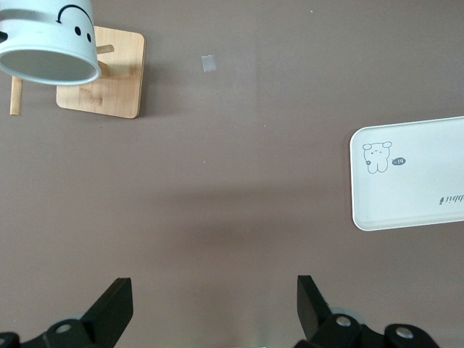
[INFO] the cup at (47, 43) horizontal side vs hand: left
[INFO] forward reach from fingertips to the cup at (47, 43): 11 cm
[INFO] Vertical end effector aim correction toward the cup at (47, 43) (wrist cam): up
